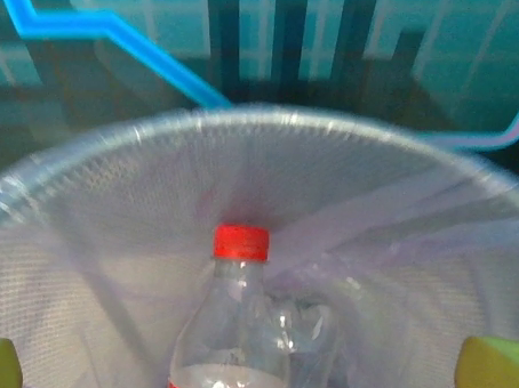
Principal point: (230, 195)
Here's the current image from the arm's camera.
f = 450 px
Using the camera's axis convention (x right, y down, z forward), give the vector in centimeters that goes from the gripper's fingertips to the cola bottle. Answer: (-0.1, 5.0, 12.5)
